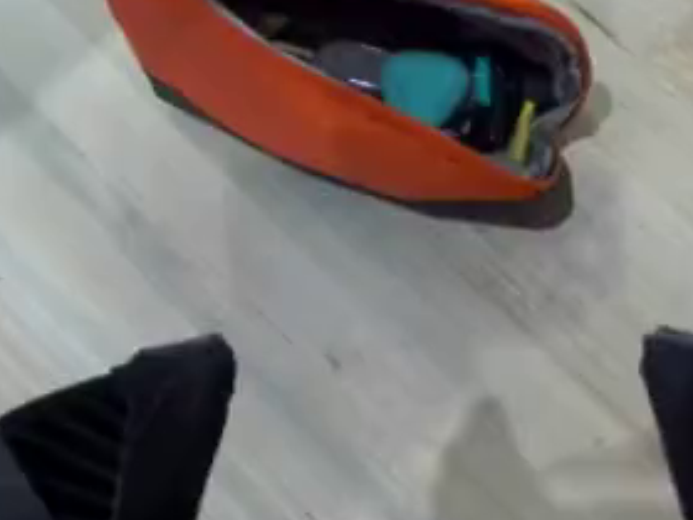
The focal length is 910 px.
Is point (258, 305) less than 700 mm away from where the picture was taken? (Y/N)
Y
what is distance of point (563, 216) to the camera
(Unit: mm) Just the number.
429
Along the viewing direction, how far away is point (77, 110), in mm? Just the number.
512
Along the viewing direction, how far away is point (649, 216), in mm? Just the number.
417
